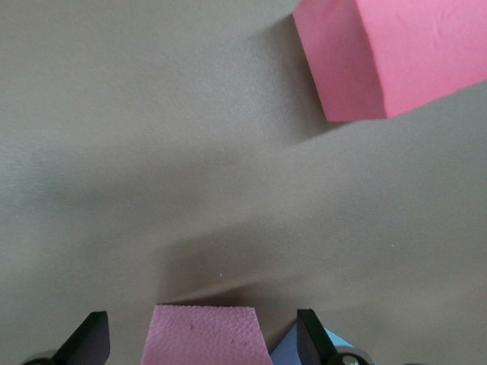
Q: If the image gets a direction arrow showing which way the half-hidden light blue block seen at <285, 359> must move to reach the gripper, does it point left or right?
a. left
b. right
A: a.
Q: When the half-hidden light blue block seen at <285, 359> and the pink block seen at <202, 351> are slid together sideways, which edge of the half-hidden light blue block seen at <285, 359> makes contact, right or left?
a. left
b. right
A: a.
